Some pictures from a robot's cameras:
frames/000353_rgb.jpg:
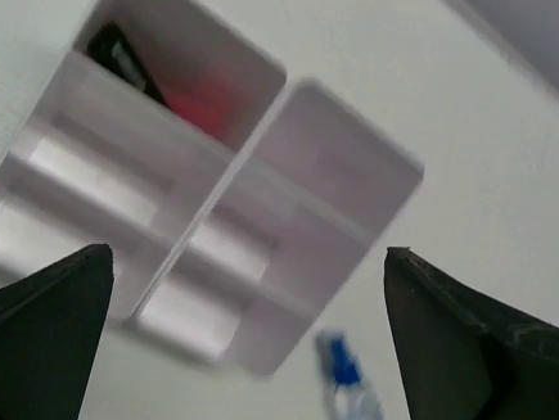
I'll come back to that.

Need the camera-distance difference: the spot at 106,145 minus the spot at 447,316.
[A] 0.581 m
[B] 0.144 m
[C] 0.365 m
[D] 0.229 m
D

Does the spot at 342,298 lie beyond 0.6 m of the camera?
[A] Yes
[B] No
B

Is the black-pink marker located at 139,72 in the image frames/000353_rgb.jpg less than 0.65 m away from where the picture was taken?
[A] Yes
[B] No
A

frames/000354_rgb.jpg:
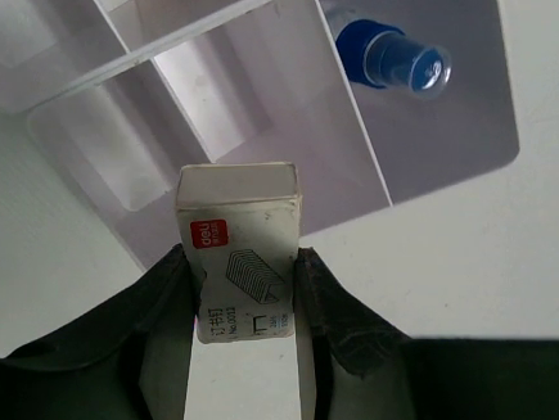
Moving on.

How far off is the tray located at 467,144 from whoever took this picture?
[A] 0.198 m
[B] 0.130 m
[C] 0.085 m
A

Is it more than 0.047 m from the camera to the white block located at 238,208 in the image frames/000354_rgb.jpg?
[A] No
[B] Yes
B

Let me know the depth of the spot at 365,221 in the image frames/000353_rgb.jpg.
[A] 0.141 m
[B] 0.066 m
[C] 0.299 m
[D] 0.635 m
C

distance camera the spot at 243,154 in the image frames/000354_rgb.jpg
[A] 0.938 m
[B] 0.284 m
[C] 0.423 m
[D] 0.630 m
B

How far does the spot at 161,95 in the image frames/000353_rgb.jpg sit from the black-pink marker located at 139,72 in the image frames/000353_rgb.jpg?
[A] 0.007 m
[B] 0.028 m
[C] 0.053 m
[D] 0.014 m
B

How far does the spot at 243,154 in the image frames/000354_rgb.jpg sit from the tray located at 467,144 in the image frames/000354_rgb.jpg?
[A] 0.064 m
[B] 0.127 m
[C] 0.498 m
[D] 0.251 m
B

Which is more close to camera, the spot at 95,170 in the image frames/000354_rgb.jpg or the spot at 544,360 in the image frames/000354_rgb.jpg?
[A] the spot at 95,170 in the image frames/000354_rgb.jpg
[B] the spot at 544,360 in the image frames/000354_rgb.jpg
B

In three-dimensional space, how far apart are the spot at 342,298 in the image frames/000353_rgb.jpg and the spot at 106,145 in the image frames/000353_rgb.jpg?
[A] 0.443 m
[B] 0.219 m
B

